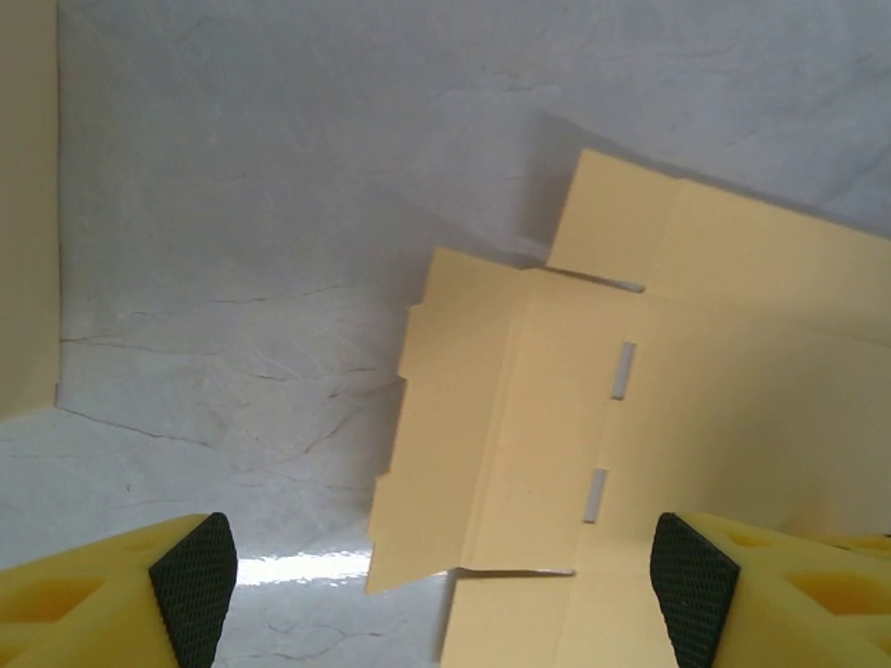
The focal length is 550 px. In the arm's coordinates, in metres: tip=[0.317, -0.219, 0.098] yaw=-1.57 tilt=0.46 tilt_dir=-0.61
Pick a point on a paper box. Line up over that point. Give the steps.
Paper box: pixel (721, 386)
Going straight down, the gripper lands at: (368, 430)
Gap right in the image ≈ 0.130 m
Gap up in the image ≈ 0.007 m
Image right, in the arm's axes = (cos(yaw), sin(yaw)) = (cos(-1.57), sin(-1.57)) = (0.001, -1.000)
Image up, in the arm's axes = (-sin(yaw), cos(yaw)) = (1.000, 0.001)
Move = gap right × image right + gap up × image up = 0.130 × (0.001, -1.000) + 0.007 × (1.000, 0.001) = (0.007, -0.130) m
New position = tip + move = (0.317, -0.219) + (0.007, -0.130) = (0.324, -0.349) m
Length of the move = √(0.007² + (-0.130)²) = 0.130 m
Lined up before moving (within 0.02 m)? 0.130 ≥ 0.02, so no
